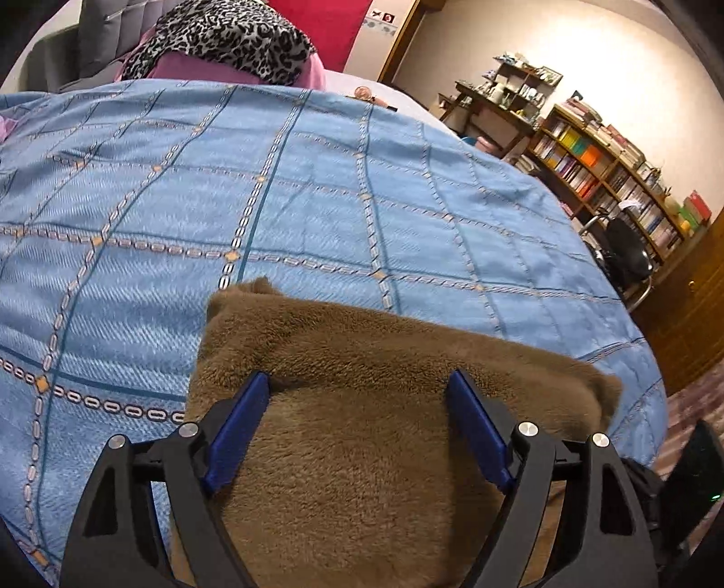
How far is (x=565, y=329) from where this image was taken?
31.9 centimetres

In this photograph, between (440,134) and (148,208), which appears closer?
(148,208)

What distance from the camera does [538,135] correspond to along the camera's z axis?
73.02 inches

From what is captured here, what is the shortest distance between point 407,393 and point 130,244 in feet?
0.745

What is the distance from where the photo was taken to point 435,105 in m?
2.946

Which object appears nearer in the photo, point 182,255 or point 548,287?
point 182,255

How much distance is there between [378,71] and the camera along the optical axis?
2.738 meters

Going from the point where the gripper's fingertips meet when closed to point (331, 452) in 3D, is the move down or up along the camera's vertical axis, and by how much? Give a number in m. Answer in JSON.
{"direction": "down", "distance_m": 0.021}

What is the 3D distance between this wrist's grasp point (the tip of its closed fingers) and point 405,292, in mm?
130

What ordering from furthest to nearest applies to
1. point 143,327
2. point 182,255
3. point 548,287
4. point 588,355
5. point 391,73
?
point 391,73 > point 548,287 > point 588,355 > point 182,255 > point 143,327

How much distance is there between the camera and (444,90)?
310.0 cm

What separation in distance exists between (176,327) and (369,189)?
0.277 m

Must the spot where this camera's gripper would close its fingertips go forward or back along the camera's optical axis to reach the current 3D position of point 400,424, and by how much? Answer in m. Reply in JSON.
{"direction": "back", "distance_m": 0.027}

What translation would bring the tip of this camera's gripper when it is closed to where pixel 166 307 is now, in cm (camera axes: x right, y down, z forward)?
(-12.8, -2.9, 2.4)

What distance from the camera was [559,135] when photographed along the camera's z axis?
166.6 cm

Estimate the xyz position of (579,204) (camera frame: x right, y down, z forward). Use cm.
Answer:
(177.7, -76.0, 161.9)

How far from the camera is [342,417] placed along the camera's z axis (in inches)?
4.02

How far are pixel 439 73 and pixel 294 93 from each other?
14.284 ft

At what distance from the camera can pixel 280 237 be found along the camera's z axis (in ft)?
0.765

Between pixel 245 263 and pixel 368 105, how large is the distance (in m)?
0.461

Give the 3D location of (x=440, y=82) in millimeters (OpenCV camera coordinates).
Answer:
(1230, -3260, 3140)

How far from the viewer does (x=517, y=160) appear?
81.77 inches

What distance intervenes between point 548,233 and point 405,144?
1.234 feet

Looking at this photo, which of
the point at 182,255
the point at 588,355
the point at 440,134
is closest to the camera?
the point at 182,255

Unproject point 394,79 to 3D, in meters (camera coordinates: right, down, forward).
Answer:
(0.740, -4.497, 4.370)

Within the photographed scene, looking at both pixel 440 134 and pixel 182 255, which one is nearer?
pixel 182 255

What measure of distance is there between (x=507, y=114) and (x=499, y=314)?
282.7 centimetres
